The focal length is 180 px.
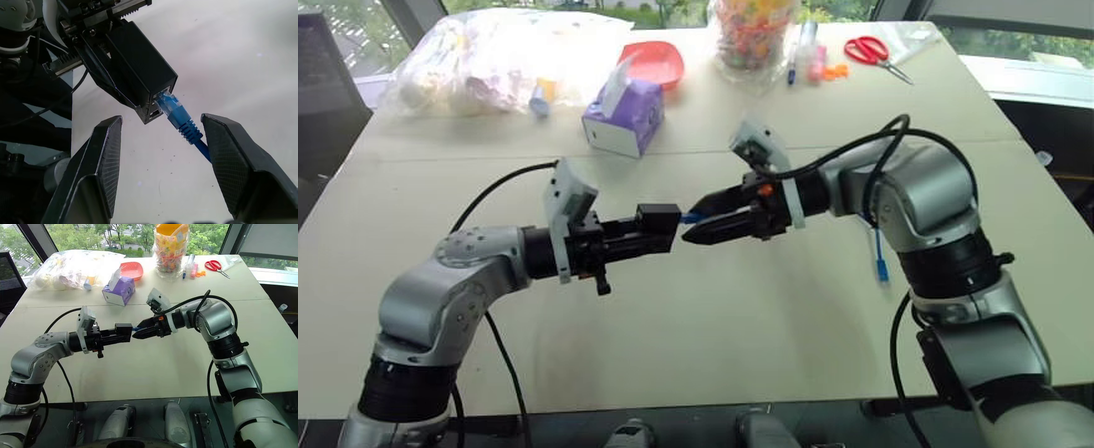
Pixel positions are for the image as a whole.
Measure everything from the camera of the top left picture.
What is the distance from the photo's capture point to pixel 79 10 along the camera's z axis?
0.384 feet

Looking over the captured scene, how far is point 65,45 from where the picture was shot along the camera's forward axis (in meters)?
0.14

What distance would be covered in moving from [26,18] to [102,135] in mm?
191

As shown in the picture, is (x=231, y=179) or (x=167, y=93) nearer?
(x=231, y=179)

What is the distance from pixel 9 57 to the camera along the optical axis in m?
0.24

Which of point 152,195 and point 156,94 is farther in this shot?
point 152,195

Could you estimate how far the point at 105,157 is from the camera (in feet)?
0.22

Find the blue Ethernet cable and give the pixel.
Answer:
[180, 118]

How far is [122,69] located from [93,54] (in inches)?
1.10

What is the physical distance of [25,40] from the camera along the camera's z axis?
230 millimetres

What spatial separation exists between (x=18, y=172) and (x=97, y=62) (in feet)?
1.50

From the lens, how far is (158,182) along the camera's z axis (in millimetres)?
194

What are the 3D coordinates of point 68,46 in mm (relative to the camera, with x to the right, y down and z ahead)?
(-59, -50, 138)

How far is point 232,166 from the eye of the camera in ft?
0.23

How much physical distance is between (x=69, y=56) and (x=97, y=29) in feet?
0.11

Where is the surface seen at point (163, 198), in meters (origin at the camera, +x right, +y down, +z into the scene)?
(0.017, 0.087, 0.184)

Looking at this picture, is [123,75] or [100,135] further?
[123,75]

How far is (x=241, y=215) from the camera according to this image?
0.07 m
